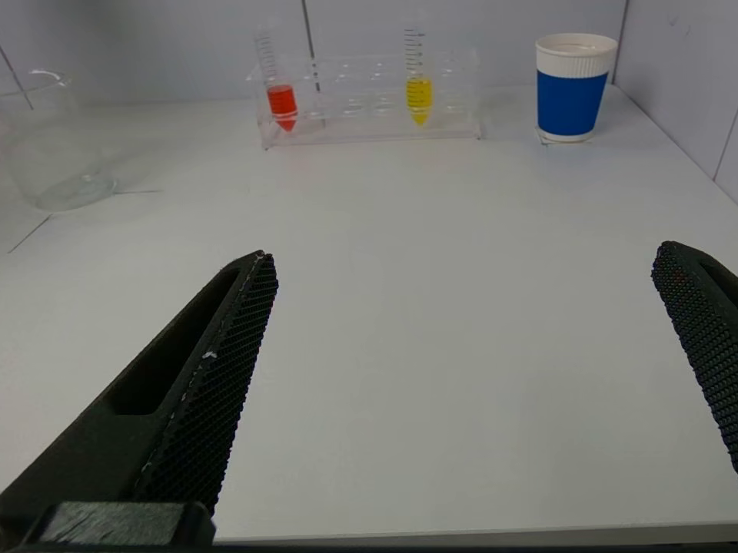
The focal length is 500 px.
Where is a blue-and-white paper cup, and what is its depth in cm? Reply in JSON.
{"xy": [574, 54], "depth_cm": 45.7}
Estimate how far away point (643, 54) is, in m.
0.580
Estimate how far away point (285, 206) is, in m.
0.438
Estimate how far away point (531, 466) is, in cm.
23.2
